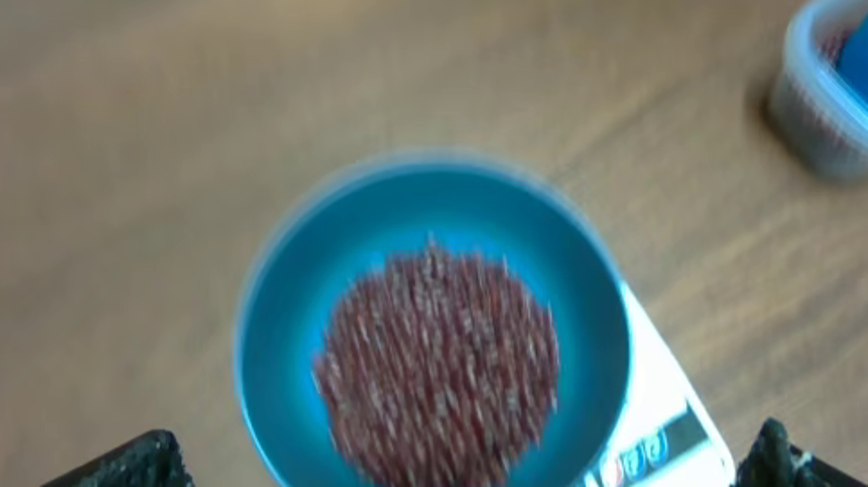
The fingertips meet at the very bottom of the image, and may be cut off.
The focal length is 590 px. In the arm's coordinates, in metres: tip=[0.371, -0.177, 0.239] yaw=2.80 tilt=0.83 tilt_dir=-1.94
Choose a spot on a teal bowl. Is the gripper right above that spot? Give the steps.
Teal bowl: pixel (464, 203)
Going straight down, the gripper lands at: (455, 480)
Gap right in the picture ≈ 0.001 m
Gap up in the picture ≈ 0.133 m
Picture right, in the arm's axes = (cos(yaw), sin(yaw)) = (cos(2.80), sin(2.80)) = (-0.942, 0.335)
Picture up, in the arm's axes = (-sin(yaw), cos(yaw)) = (-0.335, -0.942)
Move = gap right * picture right + gap up * picture up = 0.001 * (-0.942, 0.335) + 0.133 * (-0.335, -0.942) = (-0.045, -0.125) m
Goal = tip + move = (0.371, -0.177) + (-0.045, -0.125) = (0.326, -0.302) m
Length of the move = sqrt((-0.045)^2 + (-0.125)^2) = 0.133 m
Lined up (within 0.02 m)? 0.133 >= 0.02, so no
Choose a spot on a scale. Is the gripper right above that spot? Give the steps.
Scale: pixel (660, 478)
Going straight down, the gripper lands at: (455, 480)
Gap right in the picture ≈ 0.109 m
Gap up in the picture ≈ 0.002 m
Picture right, in the arm's axes = (cos(yaw), sin(yaw)) = (cos(2.80), sin(2.80)) = (-0.942, 0.335)
Picture up, in the arm's axes = (-sin(yaw), cos(yaw)) = (-0.335, -0.942)
Move = gap right * picture right + gap up * picture up = 0.109 * (-0.942, 0.335) + 0.002 * (-0.335, -0.942) = (-0.103, 0.035) m
Goal = tip + move = (0.371, -0.177) + (-0.103, 0.035) = (0.268, -0.142) m
Length of the move = sqrt((-0.103)^2 + 0.035^2) = 0.109 m
Lined up (within 0.02 m)? 0.109 >= 0.02, so no
